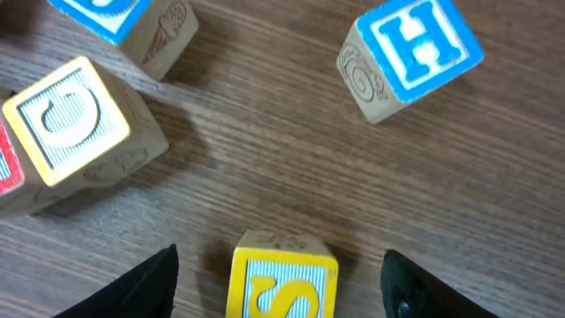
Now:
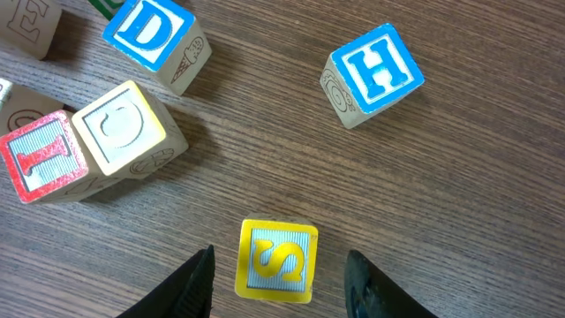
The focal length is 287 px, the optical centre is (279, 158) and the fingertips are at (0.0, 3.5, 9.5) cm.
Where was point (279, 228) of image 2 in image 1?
[284, 261]
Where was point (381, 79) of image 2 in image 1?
[425, 55]
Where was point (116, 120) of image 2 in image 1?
[64, 111]
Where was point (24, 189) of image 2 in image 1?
out of view
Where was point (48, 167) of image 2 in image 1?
out of view
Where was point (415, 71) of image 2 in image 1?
[471, 45]
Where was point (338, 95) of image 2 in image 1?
[362, 80]
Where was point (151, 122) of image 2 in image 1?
[111, 113]
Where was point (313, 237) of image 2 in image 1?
[332, 272]
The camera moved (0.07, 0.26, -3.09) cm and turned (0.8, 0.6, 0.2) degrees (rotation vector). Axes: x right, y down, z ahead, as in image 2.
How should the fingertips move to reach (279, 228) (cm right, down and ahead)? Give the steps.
In image 1: (284, 261)
Lens distortion: small
Without the rotation = (284, 261) rotated by (-0.8, -0.6, -0.2) degrees = (281, 266)
Shift in y = 266 - 228 = 38 px
Pixels from centre = 266 - 158 = 108 px
Depth = (focal length · move down - pixels from centre · move ahead) / shift = (287 · 0.26 - 108 · (-3.09)) / 38 = (74.62 - (-333.72)) / 38 = 408.34 / 38 = 10.7 cm
Right of the camera = (x - centre x) · depth / focal length = (279 - 279) · 10.7 / 287 = 0.0 cm
Down from the camera = (y - centre y) · depth / focal length = (228 - 158) · 10.7 / 287 = 2.6 cm
Offset = (right, down, depth) - fingertips = (0.0, 2.6, 10.7) - (0.0, 3.5, 9.5) = (0.0, -0.9, 1.2) cm
Would the fingertips close on that exact spot? no
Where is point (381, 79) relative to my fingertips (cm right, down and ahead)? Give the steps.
In image 1: (425, 55)
Lens distortion: small
Without the rotation = (425, 55) rotated by (-0.8, -0.6, -0.2) degrees = (420, 60)
Shift in x = 420 - 381 = 39 px
Pixels from centre = 420 - 279 = 141 px
Depth = (focal length · move right - pixels from centre · move ahead) / shift = (287 · 0.07 - 141 · (-3.09)) / 39 = (20.09 - (-435.69)) / 39 = 455.78 / 39 = 11.7 cm
Right of the camera = (x - centre x) · depth / focal length = (381 - 279) · 11.7 / 287 = 4.2 cm
Down from the camera = (y - centre y) · depth / focal length = (79 - 158) · 11.7 / 287 = -3.2 cm
Offset = (right, down, depth) - fingertips = (4.2, -3.2, 11.7) - (0.0, 3.5, 9.5) = (4.2, -6.7, 2.2) cm
Would the fingertips close on that exact spot? no
